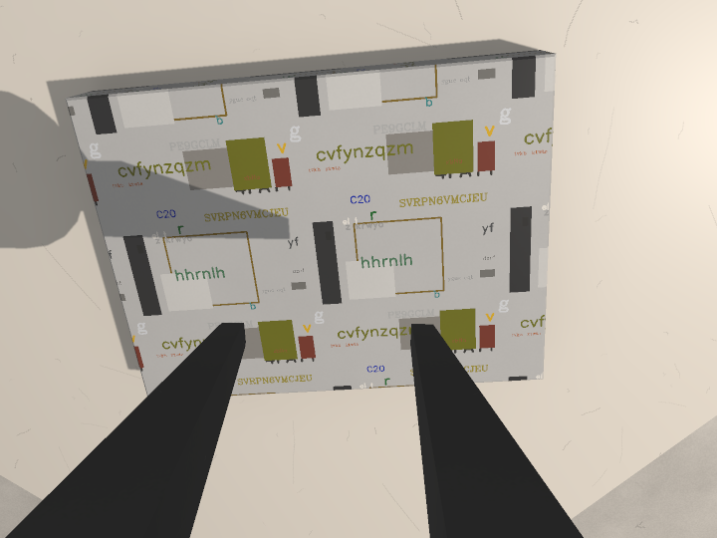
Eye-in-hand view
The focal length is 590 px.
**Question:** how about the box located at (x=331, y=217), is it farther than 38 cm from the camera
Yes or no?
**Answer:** No

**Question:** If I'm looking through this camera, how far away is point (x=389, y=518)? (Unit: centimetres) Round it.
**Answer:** 29 cm

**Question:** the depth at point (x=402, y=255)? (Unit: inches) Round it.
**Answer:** 8 in

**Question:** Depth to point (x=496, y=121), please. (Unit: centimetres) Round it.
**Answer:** 19 cm

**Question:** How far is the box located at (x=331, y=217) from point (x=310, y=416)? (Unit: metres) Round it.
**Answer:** 0.11 m

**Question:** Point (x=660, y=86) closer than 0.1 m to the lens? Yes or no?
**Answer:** No

